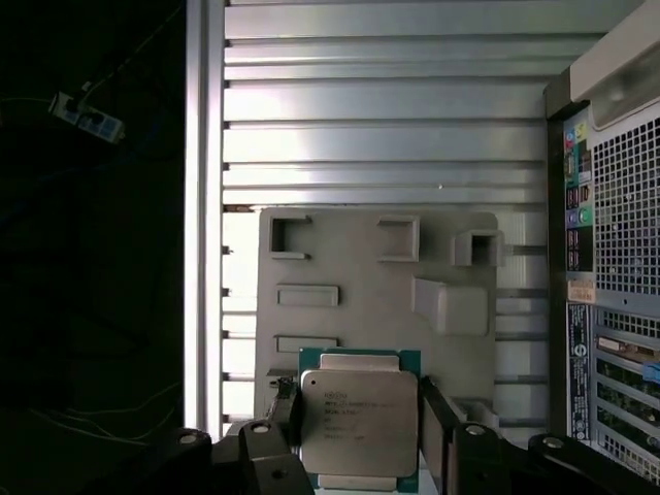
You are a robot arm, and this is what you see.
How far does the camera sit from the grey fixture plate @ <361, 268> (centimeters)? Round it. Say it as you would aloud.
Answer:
thirty-seven centimetres
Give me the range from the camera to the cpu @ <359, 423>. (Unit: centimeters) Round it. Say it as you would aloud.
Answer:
fifteen centimetres
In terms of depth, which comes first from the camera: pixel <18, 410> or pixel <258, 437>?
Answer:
pixel <258, 437>
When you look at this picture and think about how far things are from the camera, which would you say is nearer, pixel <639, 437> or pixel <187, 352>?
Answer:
pixel <639, 437>
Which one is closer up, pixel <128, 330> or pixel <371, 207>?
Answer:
pixel <371, 207>
